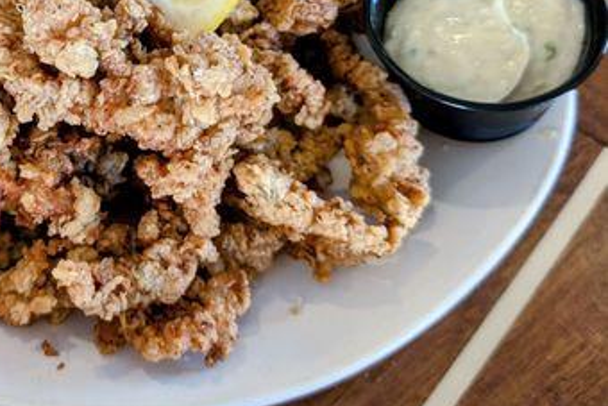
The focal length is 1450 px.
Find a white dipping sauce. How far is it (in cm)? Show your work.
Position in the image: (487, 27)
Opposite edges: (385, 25), (583, 29)
Size in pixels = sqrt((583 - 385)**2 + (29 - 25)**2) = 198 px
Actual size ~ 5.1 cm
Distance = focal length * actual size / size in pixels = 1450 * 5.1 / 198 = 37.3 cm
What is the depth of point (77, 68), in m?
0.336
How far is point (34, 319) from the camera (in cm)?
35.1
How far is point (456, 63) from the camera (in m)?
0.369
